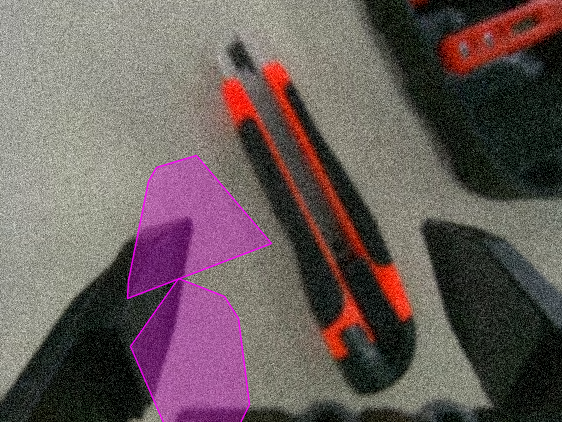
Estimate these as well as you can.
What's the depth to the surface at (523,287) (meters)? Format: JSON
{"answer_m": 0.063}

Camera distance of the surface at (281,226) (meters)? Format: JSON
{"answer_m": 0.146}

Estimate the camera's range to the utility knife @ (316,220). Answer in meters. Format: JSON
{"answer_m": 0.142}

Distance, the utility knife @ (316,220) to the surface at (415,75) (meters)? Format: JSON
{"answer_m": 0.077}

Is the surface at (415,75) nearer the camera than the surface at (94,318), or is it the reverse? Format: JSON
{"answer": "surface at (94,318)"}

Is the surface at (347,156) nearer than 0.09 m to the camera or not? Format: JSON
{"answer": false}

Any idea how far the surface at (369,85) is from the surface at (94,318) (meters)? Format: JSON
{"answer_m": 0.146}

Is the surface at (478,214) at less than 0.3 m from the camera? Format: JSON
{"answer": true}

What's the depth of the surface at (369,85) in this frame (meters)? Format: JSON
{"answer_m": 0.159}

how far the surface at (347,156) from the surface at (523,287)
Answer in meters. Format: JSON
{"answer_m": 0.101}

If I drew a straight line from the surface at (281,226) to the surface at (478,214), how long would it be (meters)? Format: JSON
{"answer_m": 0.091}

